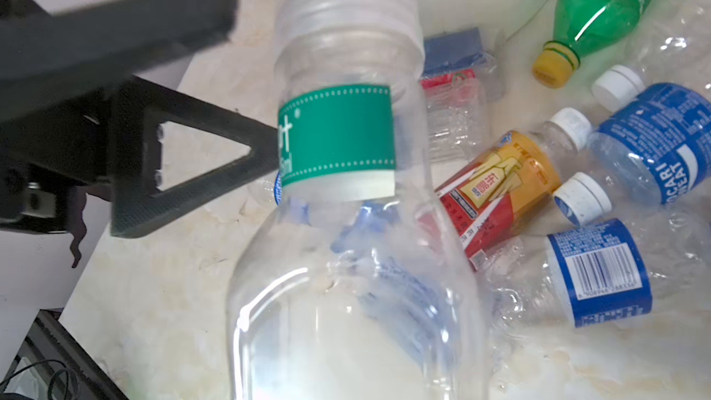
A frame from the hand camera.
the green-white label at (336, 124) length estimate:
1.0 inches
estimated width of the green-white label at (336, 124):
0.7 inches
the green-white label at (336, 124) depth:
3.1 inches
the green-white label at (336, 124) / the green bottle at (604, 0) distance:
11.9 inches
